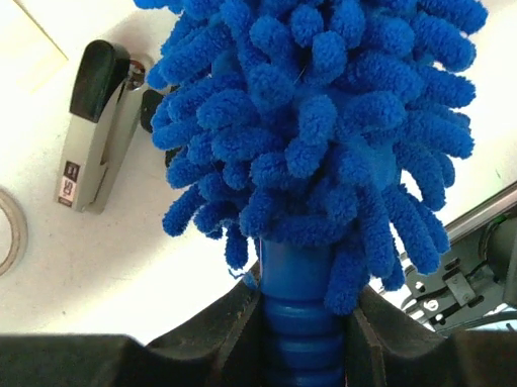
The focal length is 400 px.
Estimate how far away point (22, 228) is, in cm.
37.4
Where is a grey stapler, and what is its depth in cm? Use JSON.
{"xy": [110, 78], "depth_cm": 31.5}
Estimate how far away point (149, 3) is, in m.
0.102
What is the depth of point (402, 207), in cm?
10.3
